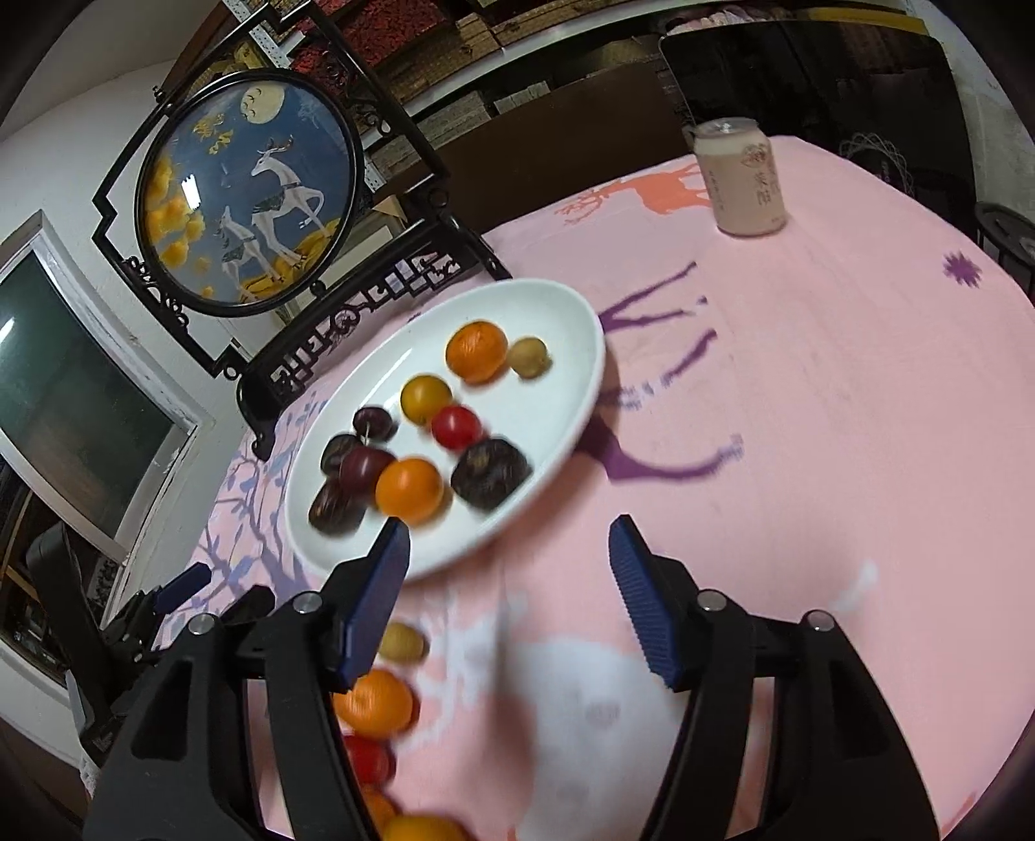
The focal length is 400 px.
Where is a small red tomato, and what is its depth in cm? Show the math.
Position in the image: (457, 425)
Opposite edges: (436, 441), (475, 414)
Apparent size = √((475 - 436)² + (441 - 414)²) = 47 px
Real size ≈ 2.8 cm
Depth = focal length · real size / apparent size = 400 · 2.8 / 47 = 23.8 cm
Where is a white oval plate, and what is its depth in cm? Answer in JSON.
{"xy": [557, 310], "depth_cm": 26.6}
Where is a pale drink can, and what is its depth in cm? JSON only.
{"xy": [741, 178], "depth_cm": 21.5}
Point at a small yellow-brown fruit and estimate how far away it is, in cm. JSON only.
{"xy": [403, 642], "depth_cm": 16.6}
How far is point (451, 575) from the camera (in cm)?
19.7
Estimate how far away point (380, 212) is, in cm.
103.9
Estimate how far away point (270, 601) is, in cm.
17.7
